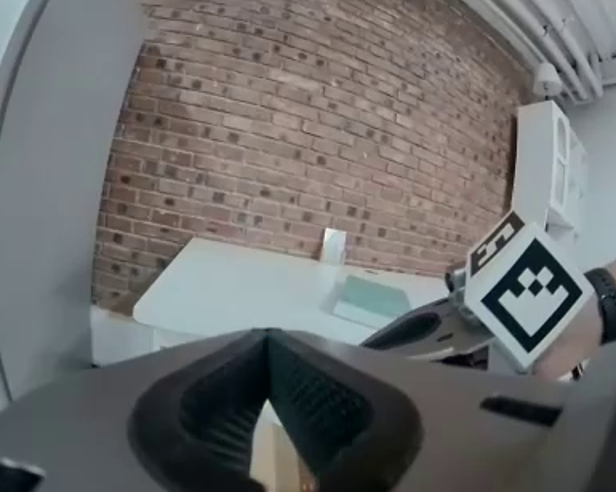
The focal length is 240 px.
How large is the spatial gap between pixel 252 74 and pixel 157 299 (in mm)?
855

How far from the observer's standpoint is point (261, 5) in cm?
69.4

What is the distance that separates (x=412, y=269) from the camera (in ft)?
3.951

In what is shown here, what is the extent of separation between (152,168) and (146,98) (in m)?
0.272

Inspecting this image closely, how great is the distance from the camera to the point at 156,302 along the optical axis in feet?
1.097

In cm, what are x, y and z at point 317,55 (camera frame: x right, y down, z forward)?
(6.8, -78.0, 82.3)

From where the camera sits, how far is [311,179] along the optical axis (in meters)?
0.933

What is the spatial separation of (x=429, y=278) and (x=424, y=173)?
51.2cm

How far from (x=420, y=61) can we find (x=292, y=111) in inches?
30.21

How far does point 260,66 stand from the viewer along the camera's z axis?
0.762 metres

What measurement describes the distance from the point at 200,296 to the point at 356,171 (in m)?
0.810

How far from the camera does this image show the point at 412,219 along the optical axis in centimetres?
114.0

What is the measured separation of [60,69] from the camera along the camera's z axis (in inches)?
10.10

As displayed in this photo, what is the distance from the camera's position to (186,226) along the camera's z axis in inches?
31.93

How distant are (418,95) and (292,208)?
846 mm

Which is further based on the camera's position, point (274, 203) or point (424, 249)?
point (424, 249)

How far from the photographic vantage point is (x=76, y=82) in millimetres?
324

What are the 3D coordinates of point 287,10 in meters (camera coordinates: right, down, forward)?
(-0.044, -0.978, 0.733)

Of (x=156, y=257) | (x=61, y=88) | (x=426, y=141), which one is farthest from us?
(x=426, y=141)

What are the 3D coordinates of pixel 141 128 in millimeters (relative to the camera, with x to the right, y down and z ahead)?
(-590, -419, 673)

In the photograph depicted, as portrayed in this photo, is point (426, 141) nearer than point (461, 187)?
Yes

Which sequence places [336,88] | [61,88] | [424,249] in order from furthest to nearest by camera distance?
1. [424,249]
2. [336,88]
3. [61,88]

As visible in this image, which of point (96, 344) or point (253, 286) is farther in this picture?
point (96, 344)
